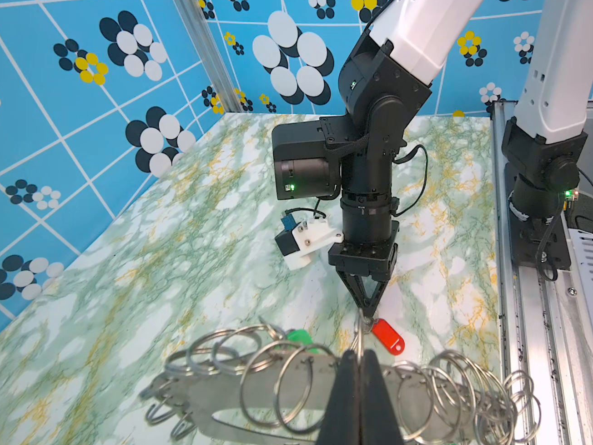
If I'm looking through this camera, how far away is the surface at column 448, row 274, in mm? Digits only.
396
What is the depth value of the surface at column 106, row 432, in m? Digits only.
0.422
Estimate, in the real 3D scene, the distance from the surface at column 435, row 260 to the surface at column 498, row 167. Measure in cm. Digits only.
22.4
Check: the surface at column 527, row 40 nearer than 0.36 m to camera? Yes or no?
no
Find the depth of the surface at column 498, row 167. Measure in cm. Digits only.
48.3
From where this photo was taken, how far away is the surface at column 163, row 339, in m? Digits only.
0.477
